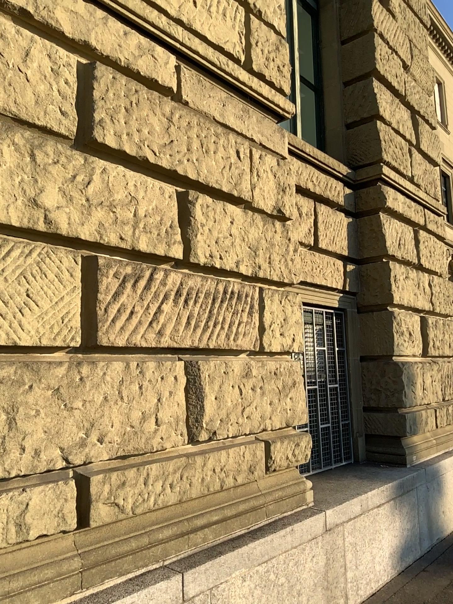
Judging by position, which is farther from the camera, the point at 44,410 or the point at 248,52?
the point at 248,52

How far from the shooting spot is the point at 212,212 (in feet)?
10.2

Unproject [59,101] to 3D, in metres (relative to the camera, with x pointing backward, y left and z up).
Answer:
(-2.41, 0.80, 0.93)

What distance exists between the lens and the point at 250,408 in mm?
3109

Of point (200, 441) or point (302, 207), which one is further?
point (302, 207)

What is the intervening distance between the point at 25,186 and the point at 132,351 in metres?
0.92

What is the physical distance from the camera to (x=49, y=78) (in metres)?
2.38

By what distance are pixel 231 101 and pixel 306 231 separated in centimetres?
147

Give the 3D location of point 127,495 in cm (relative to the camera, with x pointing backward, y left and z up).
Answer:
(-236, 46, -94)

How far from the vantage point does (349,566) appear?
3549 millimetres

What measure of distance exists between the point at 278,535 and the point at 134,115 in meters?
2.58

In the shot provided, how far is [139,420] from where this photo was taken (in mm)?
2461

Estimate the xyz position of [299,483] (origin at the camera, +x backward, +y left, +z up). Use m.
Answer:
(-3.40, -0.50, -1.28)

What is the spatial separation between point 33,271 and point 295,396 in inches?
80.1

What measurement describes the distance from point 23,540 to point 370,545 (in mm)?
2737

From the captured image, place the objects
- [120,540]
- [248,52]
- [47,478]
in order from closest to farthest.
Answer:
[47,478]
[120,540]
[248,52]

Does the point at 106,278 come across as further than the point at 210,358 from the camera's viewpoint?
No

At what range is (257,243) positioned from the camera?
3441 millimetres

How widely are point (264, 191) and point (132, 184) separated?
1280mm

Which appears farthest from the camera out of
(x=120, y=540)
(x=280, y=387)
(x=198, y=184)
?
(x=280, y=387)

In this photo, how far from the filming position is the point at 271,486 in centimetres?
319

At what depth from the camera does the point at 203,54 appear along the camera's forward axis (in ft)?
10.7

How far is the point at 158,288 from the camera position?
263 cm
